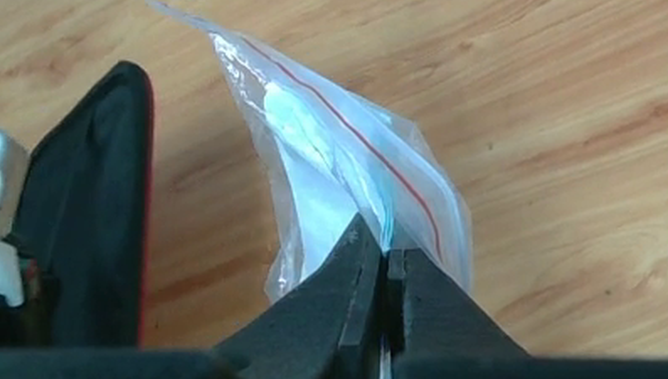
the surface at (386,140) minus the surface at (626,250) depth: -12 inches
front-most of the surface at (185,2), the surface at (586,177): the surface at (586,177)
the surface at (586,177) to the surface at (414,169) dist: 15 inches
